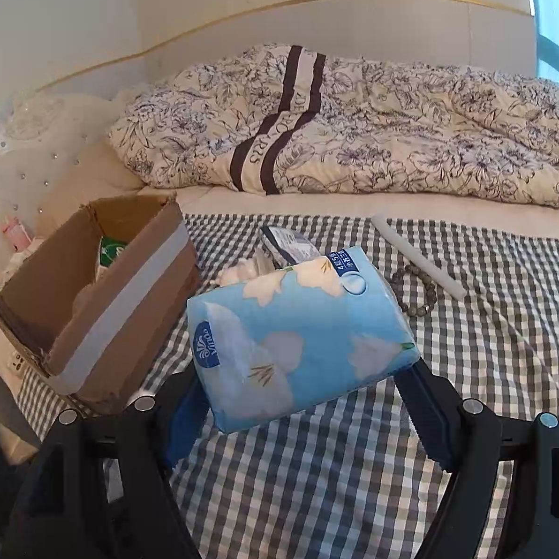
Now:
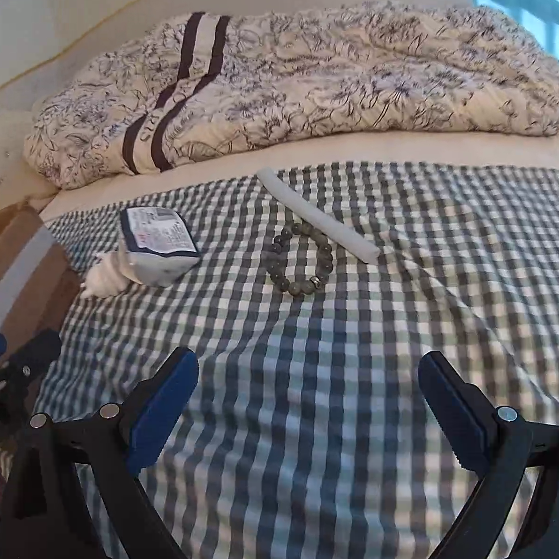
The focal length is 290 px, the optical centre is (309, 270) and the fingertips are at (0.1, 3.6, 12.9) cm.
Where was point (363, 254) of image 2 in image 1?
[455, 293]
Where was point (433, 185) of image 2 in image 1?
[502, 249]
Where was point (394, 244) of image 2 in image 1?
[475, 289]
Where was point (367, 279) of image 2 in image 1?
[458, 311]
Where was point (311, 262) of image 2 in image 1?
[420, 295]
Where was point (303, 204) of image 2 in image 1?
[411, 250]
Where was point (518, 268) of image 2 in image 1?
[553, 315]
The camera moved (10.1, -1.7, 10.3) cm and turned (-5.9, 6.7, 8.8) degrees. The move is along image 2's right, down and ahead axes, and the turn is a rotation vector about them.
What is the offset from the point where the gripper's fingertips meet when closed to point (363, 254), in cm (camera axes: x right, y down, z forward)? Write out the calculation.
Match in image 1: (455, 293)
Lens distortion: too large to triangulate
Depth by eye ~ 25.7 cm
Right of the camera = (x - centre x) * depth / focal length = (363 - 309) * 25.7 / 290 = 4.8 cm
Down from the camera = (y - centre y) * depth / focal length = (254 - 270) * 25.7 / 290 = -1.4 cm
From the fingertips = (right, down, depth) - fingertips = (4.8, -1.4, 25.7) - (0.1, 3.6, 12.9) = (4.7, -5.0, 12.8) cm
Would closing now pinch that exact spot? no
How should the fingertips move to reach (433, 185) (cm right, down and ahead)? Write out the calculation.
Match in image 1: (502, 249)
Lens distortion: too large to triangulate
Depth by eye ~ 29.4 cm
Right of the camera ~ 14.0 cm
Down from the camera ~ -9.6 cm
From the fingertips = (right, down, depth) - fingertips = (14.0, -9.6, 29.4) - (0.1, 3.6, 12.9) = (13.9, -13.2, 16.5) cm
Would closing now pinch that exact spot? no
